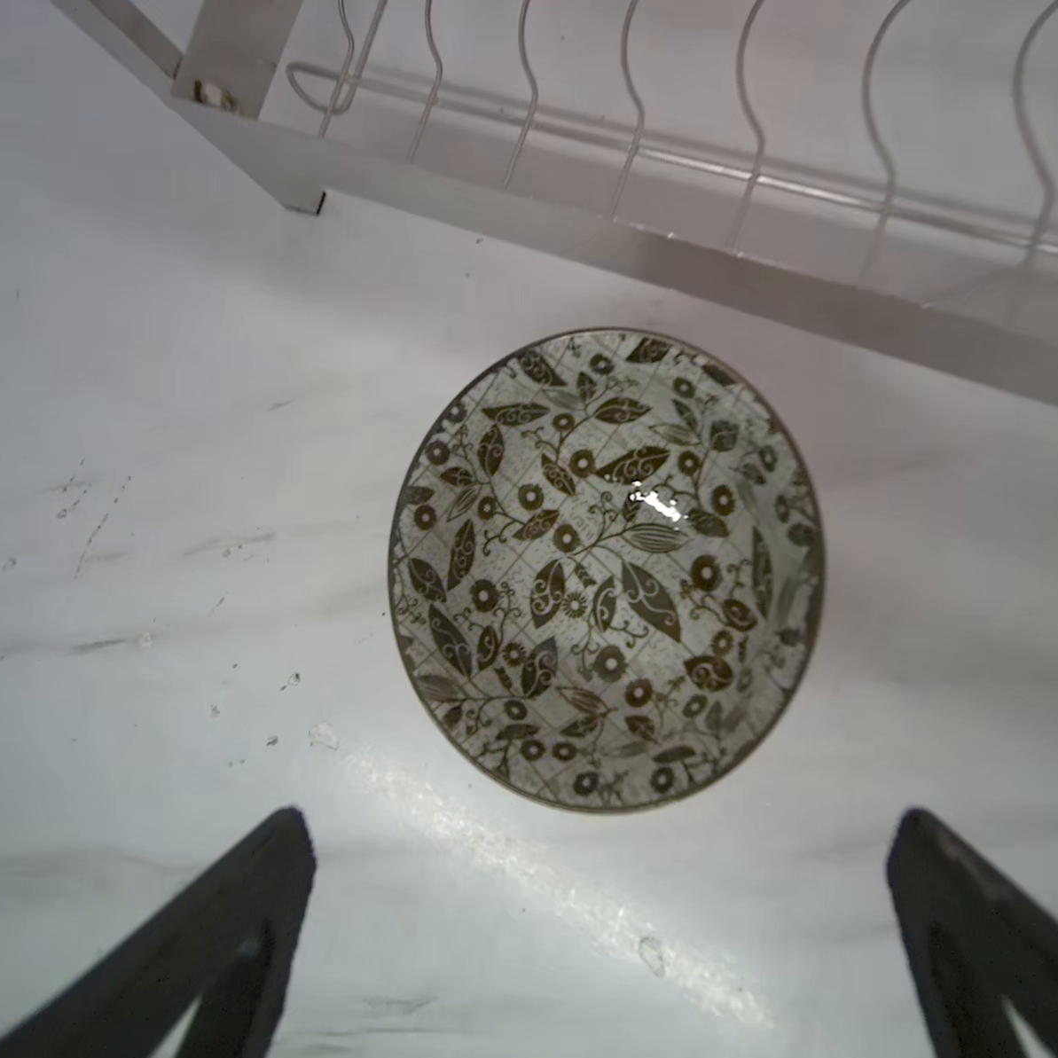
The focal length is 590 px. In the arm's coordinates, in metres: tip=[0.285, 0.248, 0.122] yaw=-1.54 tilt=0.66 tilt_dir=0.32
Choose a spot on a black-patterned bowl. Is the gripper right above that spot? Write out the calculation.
Black-patterned bowl: pixel (603, 572)
Spot straight below the gripper: (651, 762)
Offset right in the picture ~ -0.022 m
Offset up in the picture ~ 0.049 m
Picture right, in the arm's axes = (cos(yaw), sin(yaw)) = (cos(-1.54), sin(-1.54)) = (0.031, -1.000)
Picture up, in the arm's axes = (-sin(yaw), cos(yaw)) = (1.000, 0.031)
Move = offset right * picture right + offset up * picture up = -0.022 * (0.031, -1.000) + 0.049 * (1.000, 0.031) = (0.048, 0.024) m
Target = tip + move = (0.285, 0.248) + (0.048, 0.024) = (0.333, 0.272) m
Distance to move = sqrt(0.048**2 + 0.024**2) = 0.054 m
Lined up (within 0.02 m)? 0.054 >= 0.02, so no
